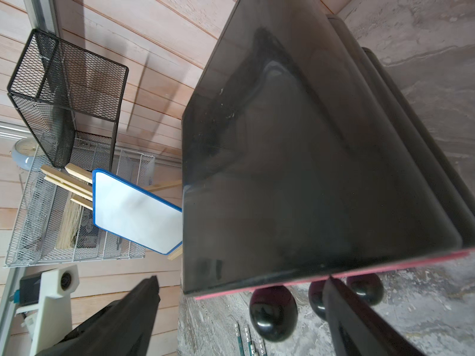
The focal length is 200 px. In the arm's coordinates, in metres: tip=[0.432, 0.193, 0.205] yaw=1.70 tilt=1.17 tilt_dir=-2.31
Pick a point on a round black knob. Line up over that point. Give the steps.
Round black knob: pixel (272, 302)
Spot straight below the gripper: (270, 285)
Gap right in the image ~ -0.019 m
Gap up in the image ~ -0.013 m
Image right, in the arm's axes = (cos(yaw), sin(yaw)) = (cos(1.70), sin(1.70)) = (-0.129, 0.992)
Image up, in the arm's axes = (-sin(yaw), cos(yaw)) = (-0.992, -0.129)
Move = gap right * image right + gap up * image up = -0.019 * (-0.129, 0.992) + (-0.013) * (-0.992, -0.129) = (0.015, -0.017) m
New position = tip + move = (0.432, 0.193) + (0.015, -0.017) = (0.447, 0.176) m
Length of the move = sqrt(0.015**2 + (-0.017)**2) = 0.023 m
Lined up before moving (within 0.02 m)? 0.023 >= 0.02, so no
